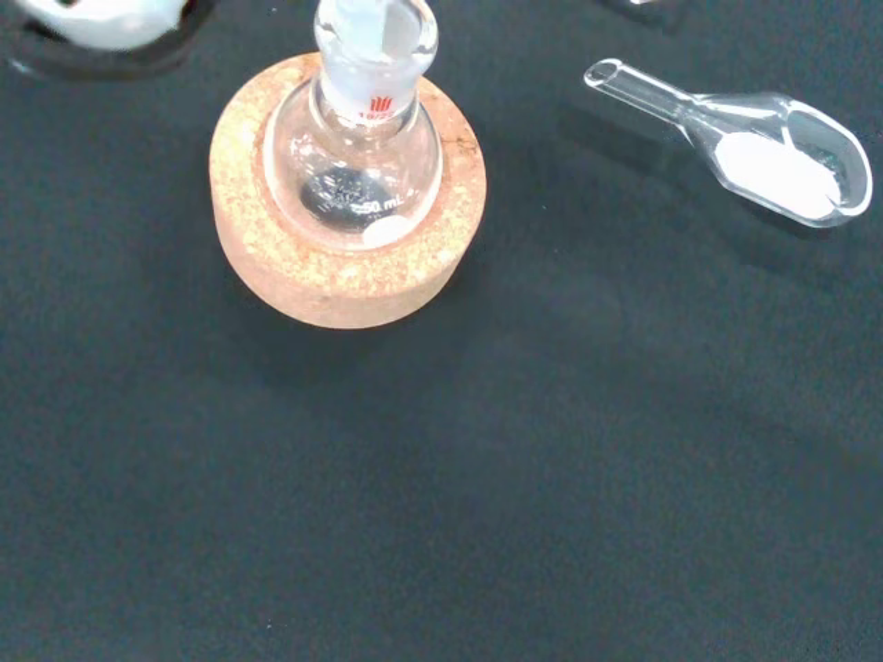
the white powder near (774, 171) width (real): 1.9cm
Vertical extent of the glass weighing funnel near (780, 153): 2.4cm
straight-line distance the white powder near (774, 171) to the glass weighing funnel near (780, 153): 0.6cm
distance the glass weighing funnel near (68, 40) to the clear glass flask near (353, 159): 11.4cm
